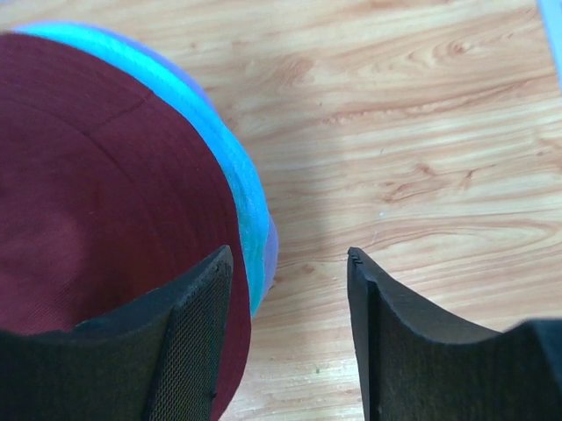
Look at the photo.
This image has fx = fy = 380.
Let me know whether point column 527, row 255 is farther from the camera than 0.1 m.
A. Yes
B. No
A.
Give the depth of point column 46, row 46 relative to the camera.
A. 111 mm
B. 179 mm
B.
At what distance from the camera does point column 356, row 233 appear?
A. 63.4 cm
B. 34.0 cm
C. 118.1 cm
B.
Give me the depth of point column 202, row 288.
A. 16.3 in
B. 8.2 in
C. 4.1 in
C.
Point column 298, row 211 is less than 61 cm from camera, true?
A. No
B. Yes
B.
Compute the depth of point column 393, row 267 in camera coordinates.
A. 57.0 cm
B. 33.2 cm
B.
